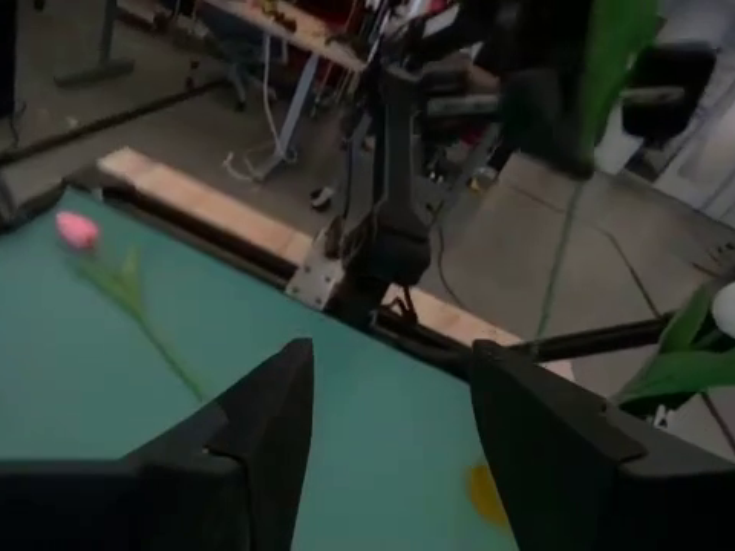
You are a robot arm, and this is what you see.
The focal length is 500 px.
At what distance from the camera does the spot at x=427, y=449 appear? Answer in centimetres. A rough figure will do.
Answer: about 51 cm
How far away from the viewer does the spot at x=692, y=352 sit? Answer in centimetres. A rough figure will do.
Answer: about 33 cm
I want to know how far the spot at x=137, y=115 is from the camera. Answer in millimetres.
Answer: about 2785 mm
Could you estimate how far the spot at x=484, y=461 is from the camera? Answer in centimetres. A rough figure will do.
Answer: about 52 cm
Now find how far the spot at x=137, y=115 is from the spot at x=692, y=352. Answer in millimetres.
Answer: about 3051 mm
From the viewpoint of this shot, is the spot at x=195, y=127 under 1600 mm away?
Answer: no
